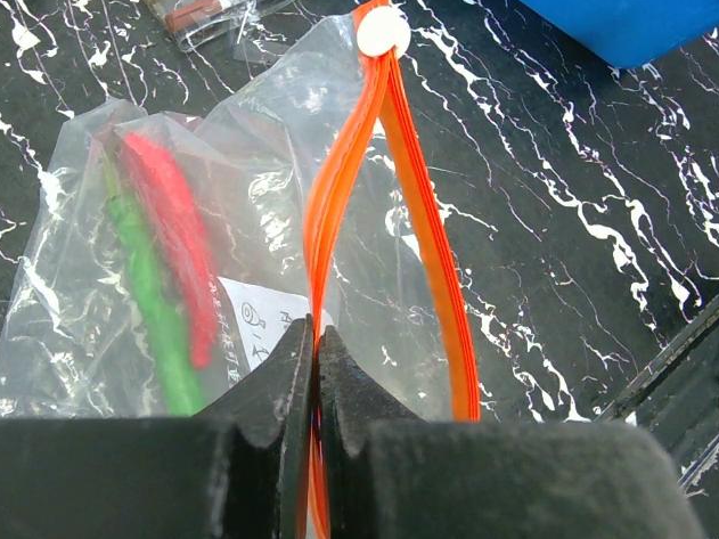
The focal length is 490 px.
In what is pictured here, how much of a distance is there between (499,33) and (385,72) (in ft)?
1.113

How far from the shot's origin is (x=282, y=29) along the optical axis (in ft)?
1.215

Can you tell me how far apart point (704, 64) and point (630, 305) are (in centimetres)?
27.6

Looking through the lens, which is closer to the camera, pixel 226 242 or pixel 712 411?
pixel 226 242

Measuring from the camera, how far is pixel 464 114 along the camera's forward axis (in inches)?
15.88

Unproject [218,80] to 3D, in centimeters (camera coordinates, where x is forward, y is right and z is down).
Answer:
(34.5, -10.1, -13.5)

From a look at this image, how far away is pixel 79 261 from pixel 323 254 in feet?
0.706

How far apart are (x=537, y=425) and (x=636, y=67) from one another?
523 millimetres

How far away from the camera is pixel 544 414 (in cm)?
36.4

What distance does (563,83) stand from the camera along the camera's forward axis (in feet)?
1.455

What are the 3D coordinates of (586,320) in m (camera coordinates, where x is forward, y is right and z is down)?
(0.394, 0.175, 0.040)

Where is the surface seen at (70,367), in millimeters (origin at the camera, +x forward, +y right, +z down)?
(275, -170, 58)

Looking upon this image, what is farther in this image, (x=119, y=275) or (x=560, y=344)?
(x=560, y=344)

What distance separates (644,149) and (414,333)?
0.283 meters

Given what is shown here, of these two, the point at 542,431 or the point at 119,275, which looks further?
the point at 119,275

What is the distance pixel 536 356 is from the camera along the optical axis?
0.373 m

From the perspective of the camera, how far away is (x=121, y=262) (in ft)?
0.976

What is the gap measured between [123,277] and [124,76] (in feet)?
0.461

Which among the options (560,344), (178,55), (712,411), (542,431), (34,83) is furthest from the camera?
(712,411)

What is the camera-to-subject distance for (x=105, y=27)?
0.328 meters

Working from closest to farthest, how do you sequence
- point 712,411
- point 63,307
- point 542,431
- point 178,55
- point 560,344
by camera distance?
1. point 542,431
2. point 63,307
3. point 178,55
4. point 560,344
5. point 712,411

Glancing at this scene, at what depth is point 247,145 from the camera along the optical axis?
0.337 meters

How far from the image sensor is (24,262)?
0.280 metres
